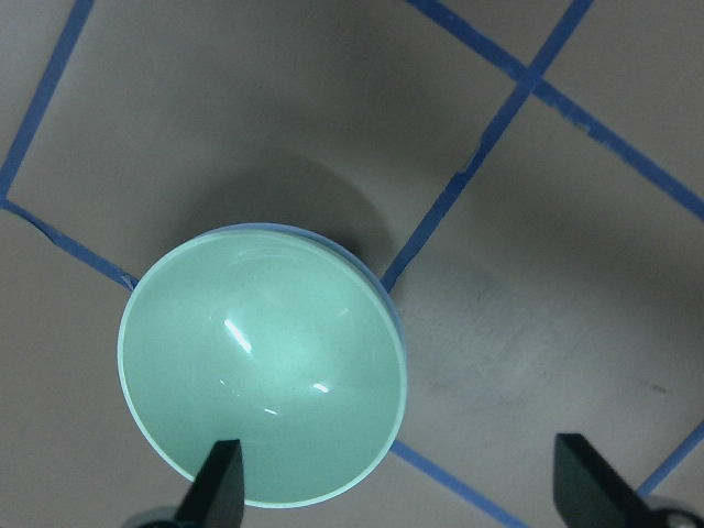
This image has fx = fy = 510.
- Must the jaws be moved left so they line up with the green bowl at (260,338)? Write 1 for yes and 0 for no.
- 1
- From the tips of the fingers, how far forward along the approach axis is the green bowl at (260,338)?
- 16.9 centimetres.
